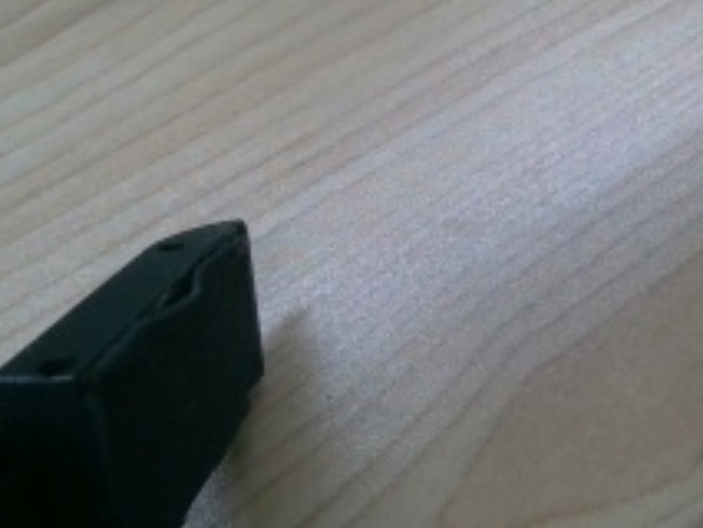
How far back from the lens is the point at [249, 351]?
96 millimetres
Which one is closer up, the point at [364, 338] or the point at [239, 37]?
the point at [364, 338]
Which is further off, the point at [8, 483] or the point at [397, 199]?
the point at [397, 199]
Determine whether the point at [156, 173] is positioned at a distance of less than 60 millimetres from the camera.
no
